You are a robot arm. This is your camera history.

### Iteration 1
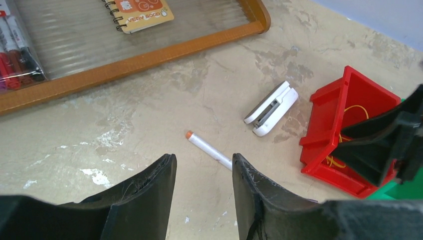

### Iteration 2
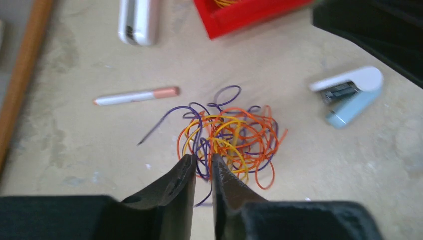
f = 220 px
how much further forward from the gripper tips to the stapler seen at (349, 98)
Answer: 0.095 meters
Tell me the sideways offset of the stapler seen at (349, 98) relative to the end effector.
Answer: right 0.155 meters
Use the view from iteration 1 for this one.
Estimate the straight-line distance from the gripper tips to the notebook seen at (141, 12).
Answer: 0.263 meters
